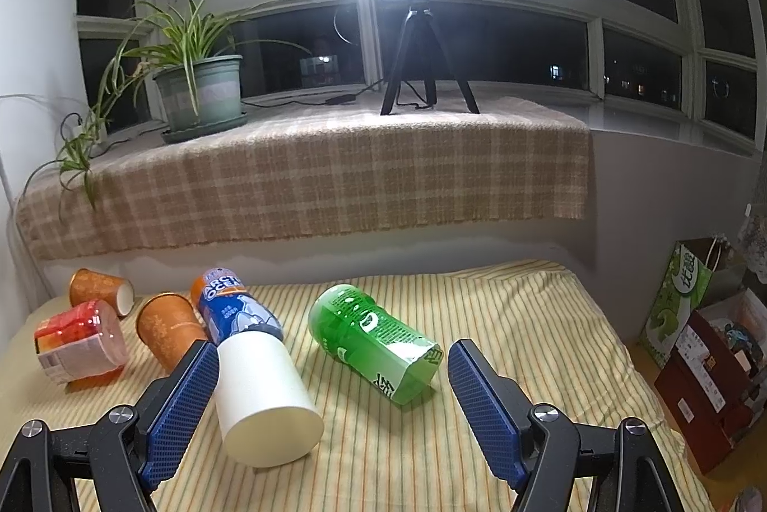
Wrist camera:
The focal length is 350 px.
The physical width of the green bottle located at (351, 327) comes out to 53 millimetres.
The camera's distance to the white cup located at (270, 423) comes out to 202 millimetres.
